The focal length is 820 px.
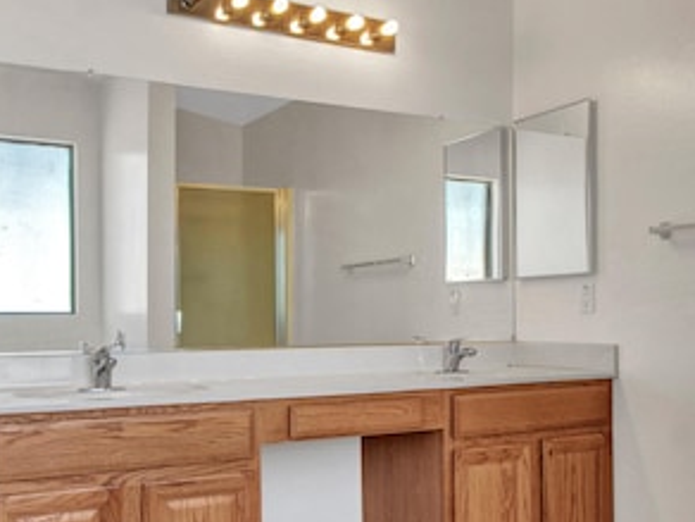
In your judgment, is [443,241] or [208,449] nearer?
[208,449]

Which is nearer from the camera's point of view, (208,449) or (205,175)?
(208,449)

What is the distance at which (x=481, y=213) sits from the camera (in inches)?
135

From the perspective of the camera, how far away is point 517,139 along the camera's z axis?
3530 mm

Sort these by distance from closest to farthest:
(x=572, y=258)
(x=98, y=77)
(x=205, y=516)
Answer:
1. (x=205, y=516)
2. (x=98, y=77)
3. (x=572, y=258)

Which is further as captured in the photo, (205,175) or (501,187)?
(501,187)

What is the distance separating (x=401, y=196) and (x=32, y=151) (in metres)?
1.40

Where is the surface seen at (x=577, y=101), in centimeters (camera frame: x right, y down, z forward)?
(89, -61, 326)

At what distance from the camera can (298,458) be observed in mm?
2954

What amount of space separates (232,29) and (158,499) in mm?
1654

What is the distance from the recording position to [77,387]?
253 centimetres

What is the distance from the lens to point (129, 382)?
105 inches

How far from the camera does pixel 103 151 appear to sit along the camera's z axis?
2715mm

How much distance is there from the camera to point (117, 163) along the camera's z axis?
2743mm

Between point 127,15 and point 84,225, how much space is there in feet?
2.34

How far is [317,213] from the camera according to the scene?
309cm

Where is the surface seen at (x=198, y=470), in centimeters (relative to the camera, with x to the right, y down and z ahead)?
(-42, 59, 226)

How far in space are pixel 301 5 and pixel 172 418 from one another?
64.2 inches

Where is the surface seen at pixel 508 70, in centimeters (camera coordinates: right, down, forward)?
(68, -80, 356)

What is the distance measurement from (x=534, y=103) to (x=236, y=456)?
1980 mm

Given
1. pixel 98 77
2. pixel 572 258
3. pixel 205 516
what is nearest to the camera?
pixel 205 516

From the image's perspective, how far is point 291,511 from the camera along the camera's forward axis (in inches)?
115

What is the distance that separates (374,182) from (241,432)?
4.08 feet
